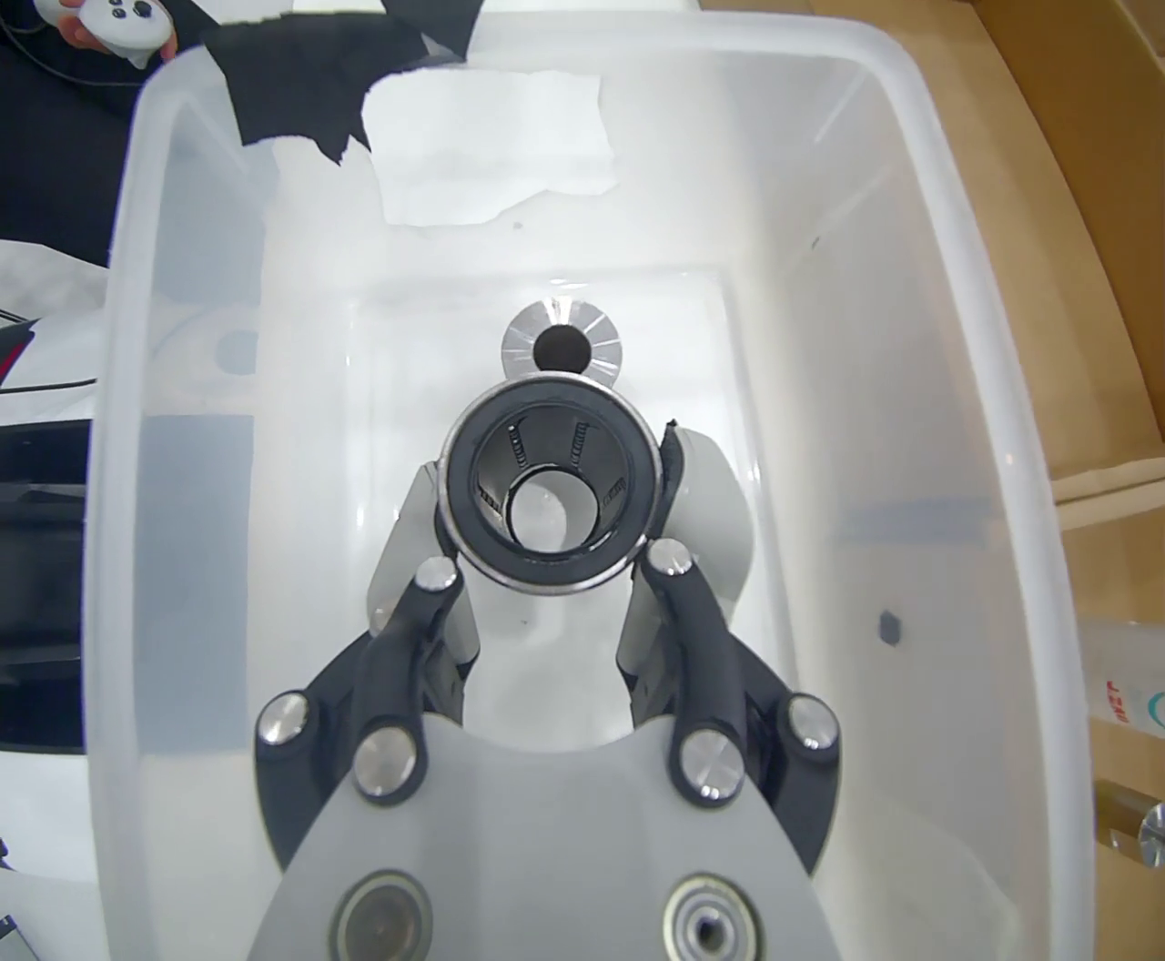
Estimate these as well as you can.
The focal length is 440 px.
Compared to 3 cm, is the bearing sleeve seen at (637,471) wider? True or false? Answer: true
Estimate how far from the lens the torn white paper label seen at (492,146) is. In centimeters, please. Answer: around 12.8 cm
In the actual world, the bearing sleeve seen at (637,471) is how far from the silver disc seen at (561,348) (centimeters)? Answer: around 5.3 cm
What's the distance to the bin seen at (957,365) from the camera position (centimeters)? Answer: around 9.4 cm
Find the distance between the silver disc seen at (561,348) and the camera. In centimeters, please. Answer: around 13.6 cm
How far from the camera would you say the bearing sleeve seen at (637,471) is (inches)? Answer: around 4.1 in
